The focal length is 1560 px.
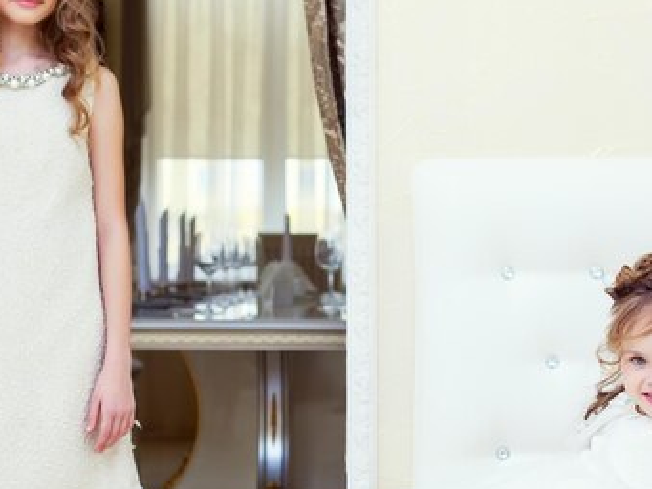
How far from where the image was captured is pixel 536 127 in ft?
9.78

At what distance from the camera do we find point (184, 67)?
8.63 meters

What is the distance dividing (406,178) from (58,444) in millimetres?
828

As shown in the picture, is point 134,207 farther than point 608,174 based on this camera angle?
Yes

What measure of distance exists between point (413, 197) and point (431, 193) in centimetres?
4

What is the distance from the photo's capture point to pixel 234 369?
5.53 meters

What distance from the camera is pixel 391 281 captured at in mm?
2977

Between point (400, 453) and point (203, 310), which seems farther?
point (203, 310)

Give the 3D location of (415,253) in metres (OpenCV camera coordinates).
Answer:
(0.17, 0.02, 2.91)

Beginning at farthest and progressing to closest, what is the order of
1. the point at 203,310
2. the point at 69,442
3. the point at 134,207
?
the point at 134,207 → the point at 203,310 → the point at 69,442

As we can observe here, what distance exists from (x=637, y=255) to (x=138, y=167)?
5.93 m

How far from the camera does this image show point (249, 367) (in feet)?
18.1

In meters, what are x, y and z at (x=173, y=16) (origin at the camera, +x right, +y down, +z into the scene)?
(-0.85, -1.26, 8.65)

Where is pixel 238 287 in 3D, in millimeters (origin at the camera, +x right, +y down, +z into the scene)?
(-467, 228, 8282)

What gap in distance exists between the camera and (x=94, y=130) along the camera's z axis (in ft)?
9.17

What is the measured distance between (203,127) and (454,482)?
6.02 meters

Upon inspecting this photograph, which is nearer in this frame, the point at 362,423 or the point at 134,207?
the point at 362,423

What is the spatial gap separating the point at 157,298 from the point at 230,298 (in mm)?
395

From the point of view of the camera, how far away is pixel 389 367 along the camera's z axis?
9.75 ft

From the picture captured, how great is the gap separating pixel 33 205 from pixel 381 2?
2.55 feet

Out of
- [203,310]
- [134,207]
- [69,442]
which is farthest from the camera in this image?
[134,207]

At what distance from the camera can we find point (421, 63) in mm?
2974

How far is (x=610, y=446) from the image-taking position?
2494 mm
